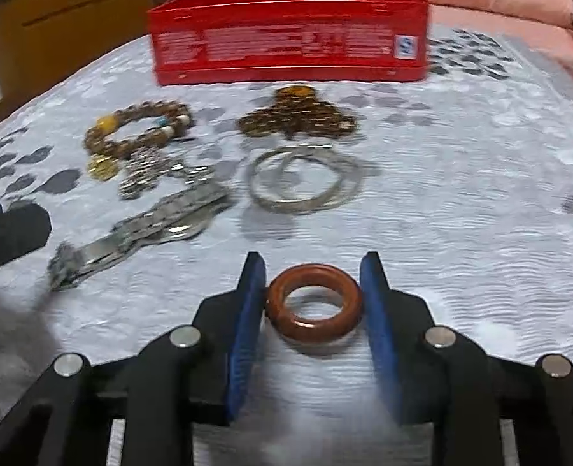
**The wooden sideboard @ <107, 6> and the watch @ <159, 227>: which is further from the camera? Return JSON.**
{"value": "wooden sideboard"}

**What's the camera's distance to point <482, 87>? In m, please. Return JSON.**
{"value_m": 0.285}

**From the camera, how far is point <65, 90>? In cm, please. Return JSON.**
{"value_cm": 34.6}

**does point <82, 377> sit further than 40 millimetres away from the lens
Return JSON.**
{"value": true}

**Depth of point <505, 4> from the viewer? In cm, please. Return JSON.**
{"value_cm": 75.3}

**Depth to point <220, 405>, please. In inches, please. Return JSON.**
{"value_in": 2.7}

